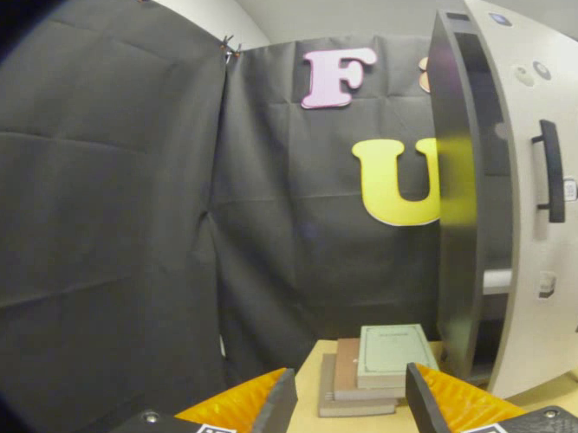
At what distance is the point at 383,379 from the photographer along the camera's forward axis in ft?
1.591

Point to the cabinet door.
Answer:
[560,204]

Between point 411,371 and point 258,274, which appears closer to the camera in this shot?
point 411,371

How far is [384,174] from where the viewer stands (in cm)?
85.9

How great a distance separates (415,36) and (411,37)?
23 mm

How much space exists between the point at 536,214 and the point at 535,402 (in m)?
0.562

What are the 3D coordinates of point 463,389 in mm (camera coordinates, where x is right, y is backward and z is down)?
(75, -84, 91)

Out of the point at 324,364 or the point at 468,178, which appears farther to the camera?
the point at 324,364

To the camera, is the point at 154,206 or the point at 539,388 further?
the point at 154,206

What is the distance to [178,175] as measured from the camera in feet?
2.926

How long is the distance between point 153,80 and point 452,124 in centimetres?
91.2

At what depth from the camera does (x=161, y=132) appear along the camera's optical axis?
32.29 inches

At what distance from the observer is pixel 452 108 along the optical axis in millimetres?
469

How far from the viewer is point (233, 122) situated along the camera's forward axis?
39.78 inches

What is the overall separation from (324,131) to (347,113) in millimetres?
117

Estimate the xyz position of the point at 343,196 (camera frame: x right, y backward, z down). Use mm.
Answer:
(179, -903, -78)

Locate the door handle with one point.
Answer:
(550, 171)

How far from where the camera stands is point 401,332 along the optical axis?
67.3 cm

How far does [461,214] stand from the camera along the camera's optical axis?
47.9cm
